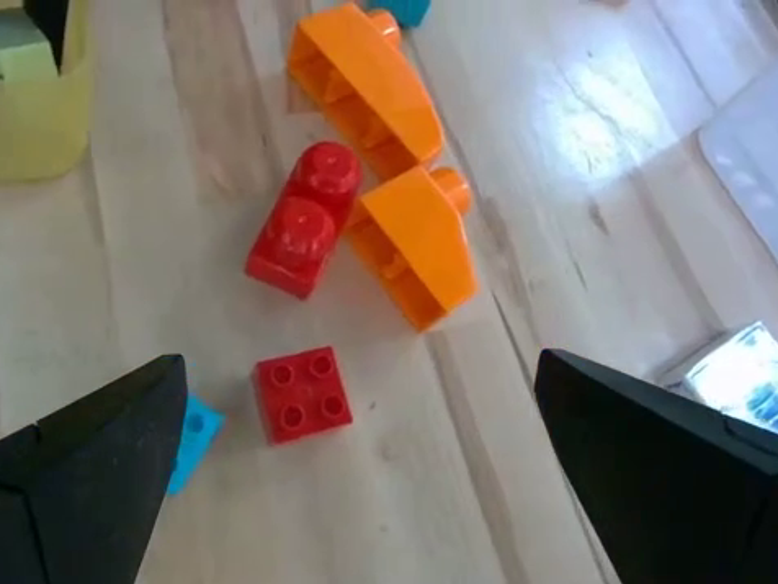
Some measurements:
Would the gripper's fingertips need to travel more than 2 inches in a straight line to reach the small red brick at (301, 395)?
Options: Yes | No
Yes
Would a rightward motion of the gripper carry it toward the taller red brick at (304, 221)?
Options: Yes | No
No
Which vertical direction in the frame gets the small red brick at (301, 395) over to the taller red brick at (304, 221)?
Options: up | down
up
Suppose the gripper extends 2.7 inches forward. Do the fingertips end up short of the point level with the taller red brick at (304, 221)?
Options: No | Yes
Yes
